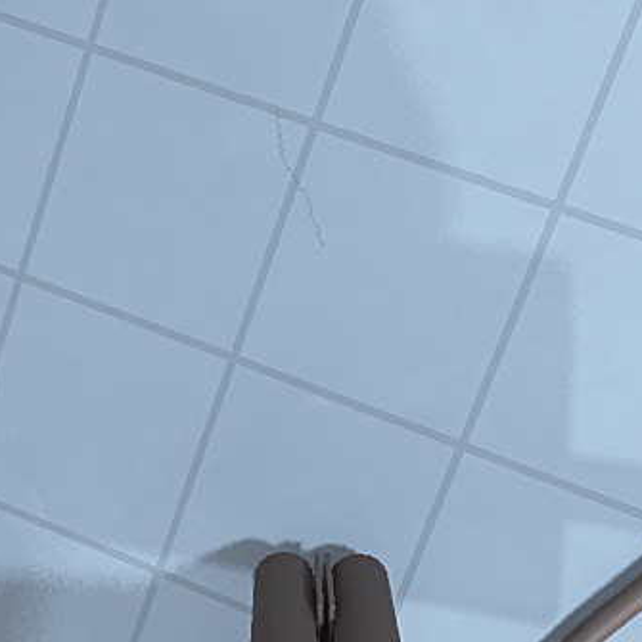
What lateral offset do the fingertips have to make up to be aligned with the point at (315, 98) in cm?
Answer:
0.1 left
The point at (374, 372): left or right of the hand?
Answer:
right
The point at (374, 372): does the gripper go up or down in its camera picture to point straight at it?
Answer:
up
